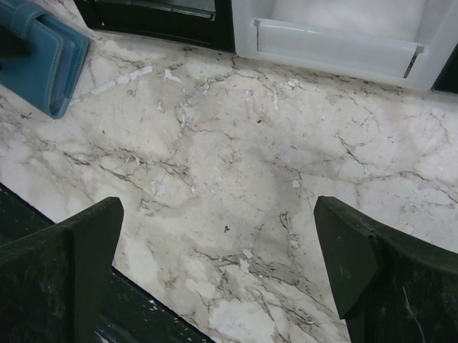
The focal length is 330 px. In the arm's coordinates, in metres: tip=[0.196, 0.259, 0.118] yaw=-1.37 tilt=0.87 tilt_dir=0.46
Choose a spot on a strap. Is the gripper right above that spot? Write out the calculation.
Strap: at (29, 11)
Spot straight below the gripper: (265, 181)
Error right in the picture: about -0.188 m
Error up in the picture: about 0.138 m
Picture right, in the arm's axes = (cos(yaw), sin(yaw)) = (cos(-1.37), sin(-1.37)) = (0.199, -0.980)
Picture up, in the arm's axes = (-sin(yaw), cos(yaw)) = (0.980, 0.199)
Move = error right * picture right + error up * picture up = -0.188 * (0.199, -0.980) + 0.138 * (0.980, 0.199) = (0.098, 0.212) m
New position = tip + move = (0.196, 0.259) + (0.098, 0.212) = (0.294, 0.471) m
Length of the move = sqrt(0.098^2 + 0.212^2) = 0.234 m
Lined up (within 0.02 m)? 0.234 >= 0.02, so no
